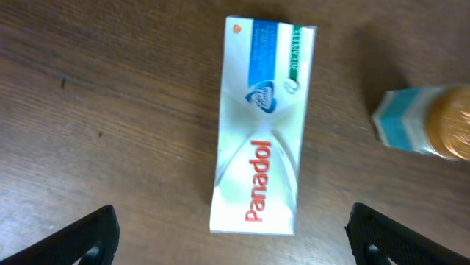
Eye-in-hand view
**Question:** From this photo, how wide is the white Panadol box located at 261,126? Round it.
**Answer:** around 2 inches

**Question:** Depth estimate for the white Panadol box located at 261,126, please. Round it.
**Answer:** around 5 inches

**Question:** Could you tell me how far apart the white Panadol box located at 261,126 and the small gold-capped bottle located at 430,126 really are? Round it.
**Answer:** around 4 inches

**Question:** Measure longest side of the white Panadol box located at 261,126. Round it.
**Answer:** around 5 inches

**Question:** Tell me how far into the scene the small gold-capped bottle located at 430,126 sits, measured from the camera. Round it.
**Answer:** around 5 inches

